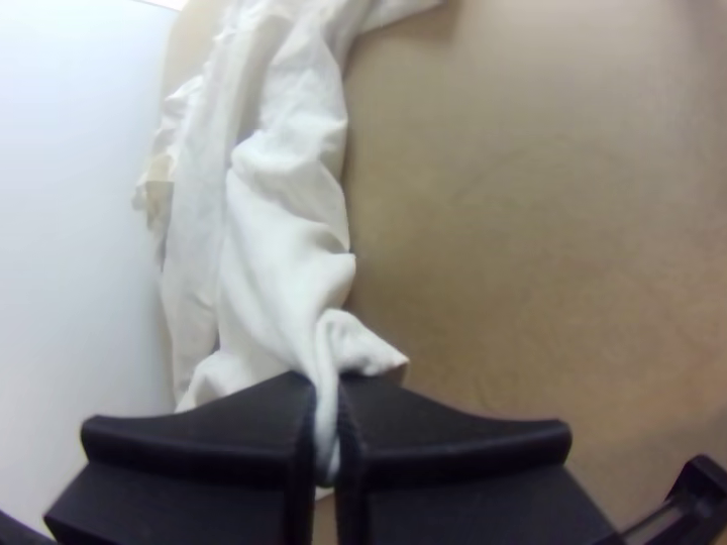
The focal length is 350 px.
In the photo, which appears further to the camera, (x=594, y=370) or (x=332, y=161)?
(x=332, y=161)

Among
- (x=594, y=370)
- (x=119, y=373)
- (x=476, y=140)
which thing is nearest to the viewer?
(x=594, y=370)

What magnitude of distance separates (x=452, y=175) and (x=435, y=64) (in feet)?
0.245

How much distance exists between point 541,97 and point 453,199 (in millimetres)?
75

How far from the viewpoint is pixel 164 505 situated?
0.106 ft

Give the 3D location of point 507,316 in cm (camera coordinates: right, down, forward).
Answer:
(7.1, 2.1, 16.0)

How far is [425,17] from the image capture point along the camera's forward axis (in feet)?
0.606

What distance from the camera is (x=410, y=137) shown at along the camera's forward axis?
19.7 cm

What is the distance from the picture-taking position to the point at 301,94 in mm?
230

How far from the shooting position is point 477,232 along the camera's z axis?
0.562ft

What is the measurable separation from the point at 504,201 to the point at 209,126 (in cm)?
31.1

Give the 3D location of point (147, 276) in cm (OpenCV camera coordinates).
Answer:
(-42.5, 0.5, 59.7)

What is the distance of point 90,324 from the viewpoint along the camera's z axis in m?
0.480

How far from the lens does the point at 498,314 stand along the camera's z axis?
163 millimetres

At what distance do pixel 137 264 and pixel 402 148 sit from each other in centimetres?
60.9

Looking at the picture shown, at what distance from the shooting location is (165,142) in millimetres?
441

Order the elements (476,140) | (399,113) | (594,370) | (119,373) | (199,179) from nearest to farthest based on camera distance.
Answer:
1. (594,370)
2. (476,140)
3. (399,113)
4. (199,179)
5. (119,373)

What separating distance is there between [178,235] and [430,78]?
314 mm

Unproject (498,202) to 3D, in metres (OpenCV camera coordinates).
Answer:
(0.068, -0.035, 0.164)

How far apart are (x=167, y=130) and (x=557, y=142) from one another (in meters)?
0.512

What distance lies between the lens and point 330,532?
217 millimetres

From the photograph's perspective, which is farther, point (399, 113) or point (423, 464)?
point (399, 113)

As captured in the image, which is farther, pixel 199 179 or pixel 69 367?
pixel 69 367
